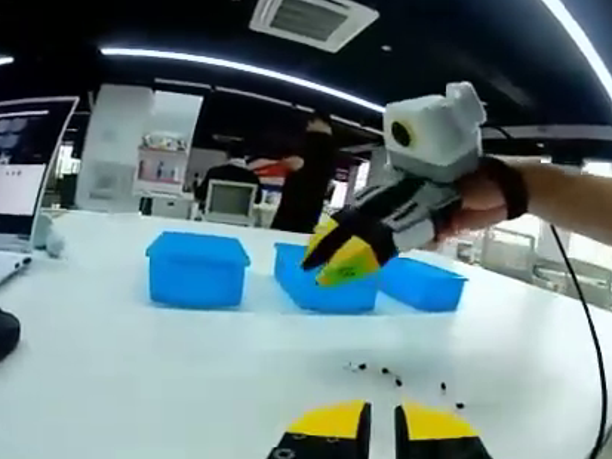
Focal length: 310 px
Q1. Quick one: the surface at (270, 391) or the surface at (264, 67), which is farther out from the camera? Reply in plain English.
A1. The surface at (264, 67), by depth.

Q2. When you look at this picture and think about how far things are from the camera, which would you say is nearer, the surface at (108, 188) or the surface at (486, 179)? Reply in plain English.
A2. I'd say the surface at (486, 179).

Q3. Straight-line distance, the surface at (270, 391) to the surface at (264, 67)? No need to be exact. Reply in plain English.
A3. roughly 416 centimeters

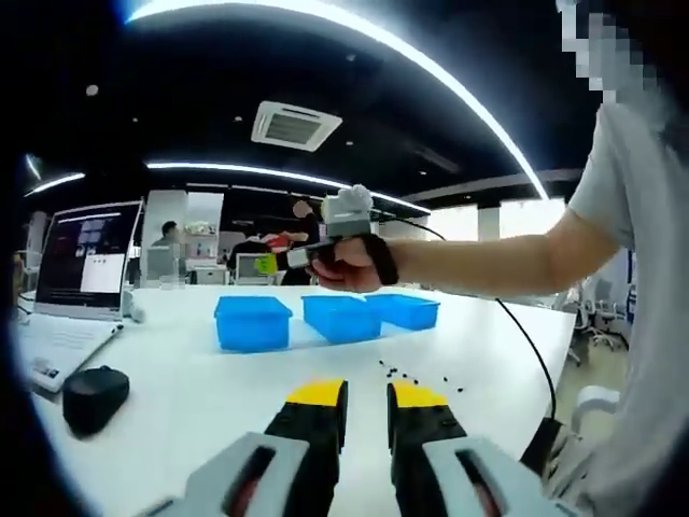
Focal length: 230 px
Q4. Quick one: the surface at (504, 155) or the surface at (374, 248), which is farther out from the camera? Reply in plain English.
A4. The surface at (504, 155), by depth.

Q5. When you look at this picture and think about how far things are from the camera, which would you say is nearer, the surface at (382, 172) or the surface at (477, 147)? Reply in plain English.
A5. I'd say the surface at (477, 147).

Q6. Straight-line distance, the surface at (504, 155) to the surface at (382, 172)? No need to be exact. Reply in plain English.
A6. roughly 213 centimeters

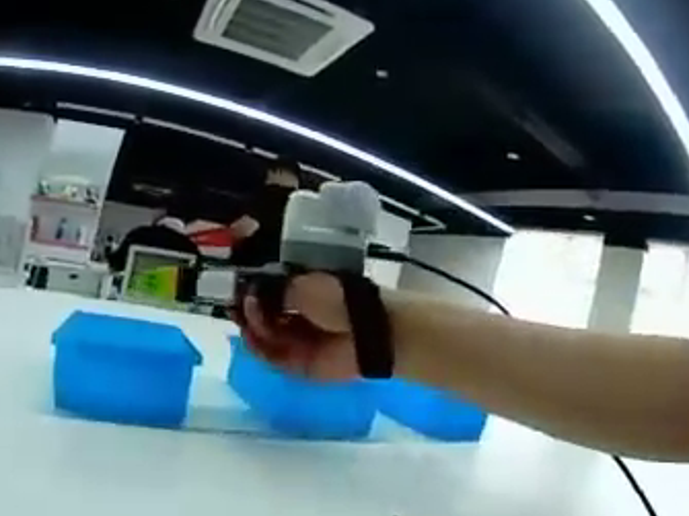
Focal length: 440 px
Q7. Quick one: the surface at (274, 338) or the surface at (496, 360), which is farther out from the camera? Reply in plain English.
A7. The surface at (274, 338), by depth.

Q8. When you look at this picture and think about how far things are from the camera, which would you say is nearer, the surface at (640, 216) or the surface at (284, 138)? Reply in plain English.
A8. I'd say the surface at (640, 216).

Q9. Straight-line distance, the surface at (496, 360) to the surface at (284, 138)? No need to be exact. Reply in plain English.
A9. roughly 478 centimeters

